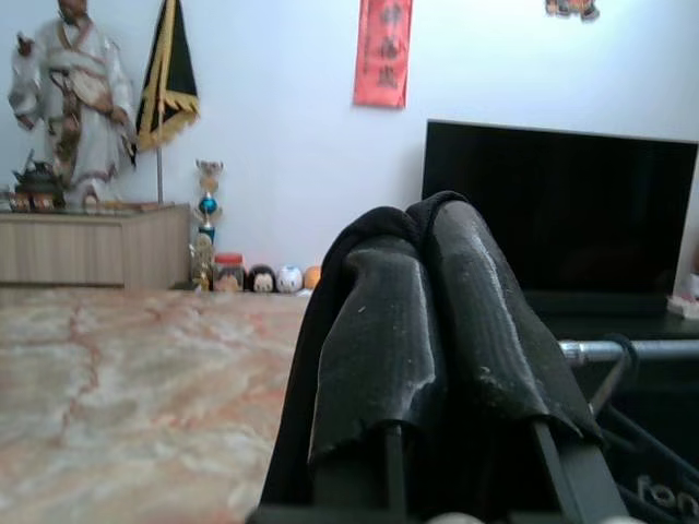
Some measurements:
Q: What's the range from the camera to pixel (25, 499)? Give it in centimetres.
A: 36cm
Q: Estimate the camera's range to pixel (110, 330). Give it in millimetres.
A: 748mm
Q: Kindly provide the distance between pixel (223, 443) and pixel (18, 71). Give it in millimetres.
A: 1389mm
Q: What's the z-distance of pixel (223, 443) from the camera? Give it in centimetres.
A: 44cm
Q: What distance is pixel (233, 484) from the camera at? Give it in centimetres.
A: 39cm
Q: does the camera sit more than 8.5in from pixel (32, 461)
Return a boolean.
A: true
